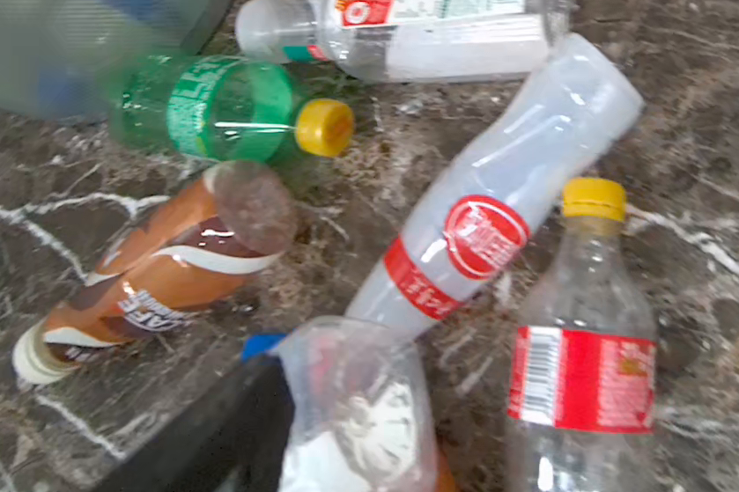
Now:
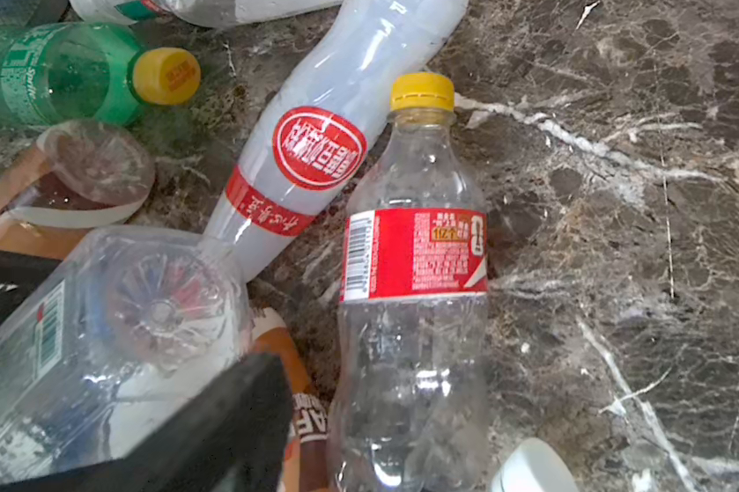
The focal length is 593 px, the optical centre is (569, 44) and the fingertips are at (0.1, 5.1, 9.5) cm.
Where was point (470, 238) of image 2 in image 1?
[648, 372]
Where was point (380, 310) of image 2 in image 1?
[560, 438]
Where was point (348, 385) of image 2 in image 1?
out of view
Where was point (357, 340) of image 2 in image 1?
[534, 466]
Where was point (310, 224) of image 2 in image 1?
[456, 308]
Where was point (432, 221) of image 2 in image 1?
[618, 350]
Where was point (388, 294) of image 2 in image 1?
[574, 426]
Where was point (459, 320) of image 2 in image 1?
[631, 456]
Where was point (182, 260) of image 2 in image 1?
[376, 357]
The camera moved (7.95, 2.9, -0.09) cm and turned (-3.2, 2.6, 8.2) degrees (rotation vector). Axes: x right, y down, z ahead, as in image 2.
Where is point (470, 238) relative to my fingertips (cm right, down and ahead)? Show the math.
In image 1: (648, 372)
Lens distortion: small
Without the rotation = (648, 372) rotated by (3.2, -2.6, -8.2) degrees = (661, 316)
Shift in x = 661 - 470 = 191 px
Pixels from centre = 661 - 569 = 92 px
Depth = (focal length * move right - pixels from centre * move ahead) / shift = (593 * 7.95 - 92 * (-0.09)) / 191 = (4714.35 - (-8.28)) / 191 = 4722.63 / 191 = 24.7 cm
Right of the camera ≈ -4.1 cm
Down from the camera ≈ 7.6 cm
From the fingertips = (right, down, depth) - fingertips = (-4.1, 7.6, 24.7) - (0.1, 5.1, 9.5) = (-4.2, 2.5, 15.2) cm
Would the fingertips close on that exact spot? no
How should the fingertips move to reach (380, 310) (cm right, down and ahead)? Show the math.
In image 1: (560, 438)
Lens distortion: small
Without the rotation = (560, 438) rotated by (3.2, -2.6, -8.2) degrees = (586, 391)
Shift in x = 586 - 380 = 206 px
Pixels from centre = 586 - 569 = 17 px
Depth = (focal length * move right - pixels from centre * move ahead) / shift = (593 * 7.95 - 17 * (-0.09)) / 206 = (4714.35 - (-1.53)) / 206 = 4715.88 / 206 = 22.9 cm
Right of the camera ≈ -7.4 cm
Down from the camera ≈ 9.6 cm
From the fingertips = (right, down, depth) - fingertips = (-7.4, 9.6, 22.9) - (0.1, 5.1, 9.5) = (-7.5, 4.5, 13.4) cm
Would the fingertips close on that exact spot? no
